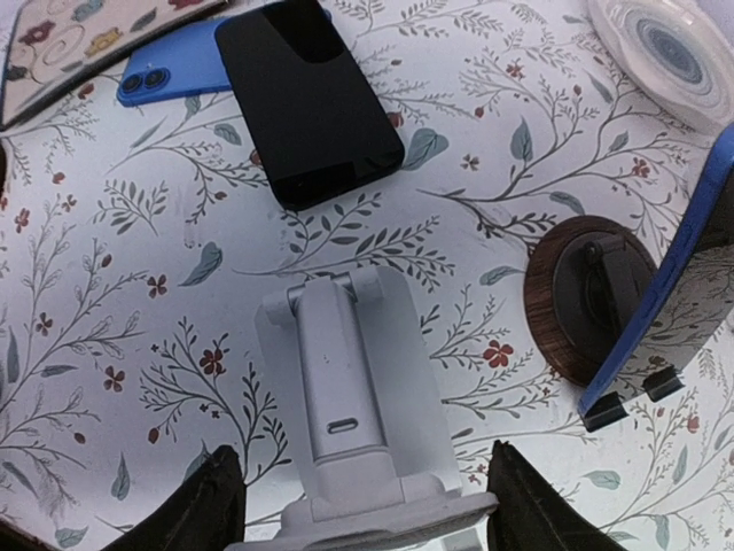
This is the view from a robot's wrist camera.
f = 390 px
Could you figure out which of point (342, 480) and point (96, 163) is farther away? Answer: point (96, 163)
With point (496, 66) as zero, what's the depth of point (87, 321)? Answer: -4.9 cm
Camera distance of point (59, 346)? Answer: 17.1 cm
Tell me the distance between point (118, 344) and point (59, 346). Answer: 4.4 cm
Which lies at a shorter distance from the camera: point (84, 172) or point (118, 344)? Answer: point (118, 344)
